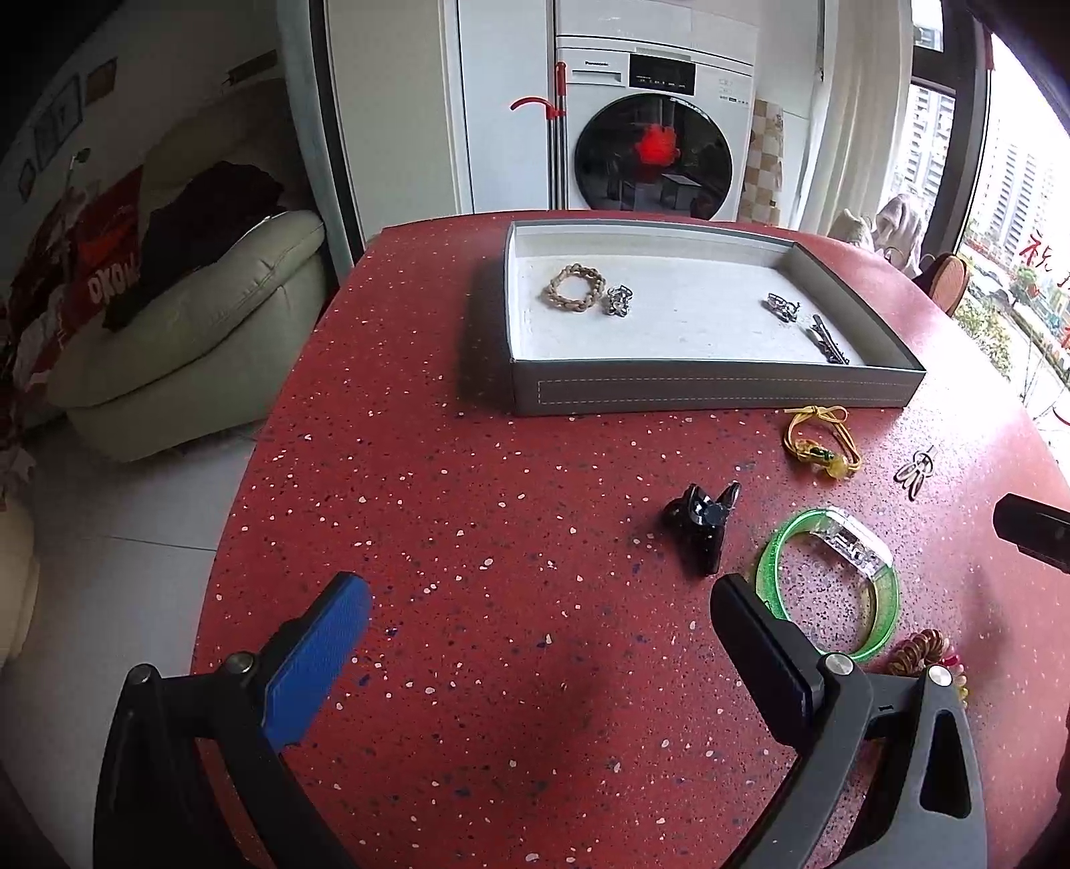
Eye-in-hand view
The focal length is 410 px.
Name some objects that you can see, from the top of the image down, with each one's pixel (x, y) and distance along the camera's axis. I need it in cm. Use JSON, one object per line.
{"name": "beaded brown bracelet", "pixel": [596, 283], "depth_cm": 28.7}
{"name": "silver hair clip", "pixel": [616, 300], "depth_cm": 26.7}
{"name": "silver hair clip", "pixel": [787, 311], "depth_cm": 27.1}
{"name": "gray rectangular tray", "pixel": [719, 317], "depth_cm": 27.0}
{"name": "silver hair clip", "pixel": [823, 338], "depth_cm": 24.8}
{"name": "yellow cord bracelet", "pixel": [838, 467], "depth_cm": 17.6}
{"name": "black hair claw clip", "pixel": [699, 521], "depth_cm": 15.4}
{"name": "green bracelet watch", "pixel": [843, 533], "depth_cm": 14.9}

